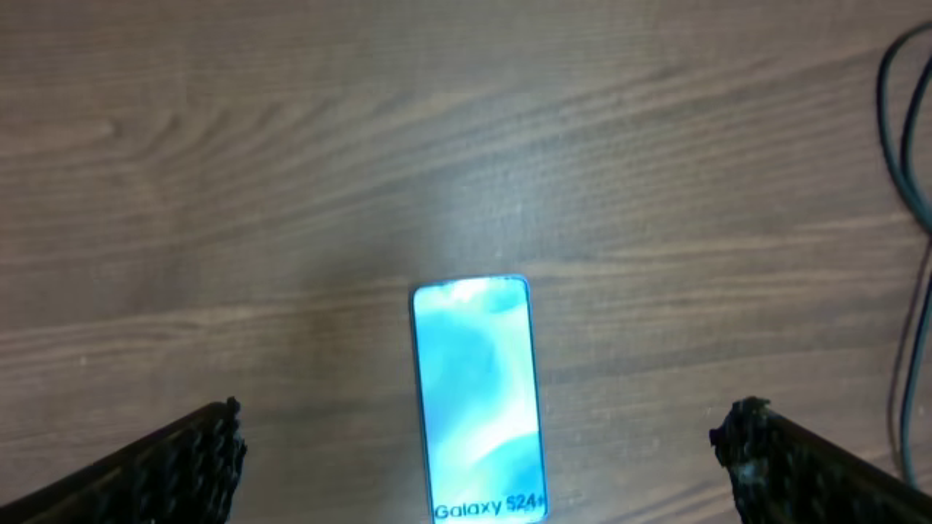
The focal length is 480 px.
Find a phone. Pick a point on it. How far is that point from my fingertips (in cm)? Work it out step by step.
Where the fingertips would meet: at (462, 430), depth ≈ 9.5 cm
Phone: at (471, 312), depth ≈ 30.1 cm
Ahead = object depth - fingertip depth = 30.1 - 9.5 = 20.6 cm
Right of the fingertips ≈ 0.3 cm
Down from the fingertips ≈ -0.2 cm
Distance = √(ahead² + right² + down²) = √(20.6² + 0.3² + (-0.2)²) = 20.6 cm
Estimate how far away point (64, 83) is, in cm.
29.0
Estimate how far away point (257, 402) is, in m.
0.296
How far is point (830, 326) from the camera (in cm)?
33.1
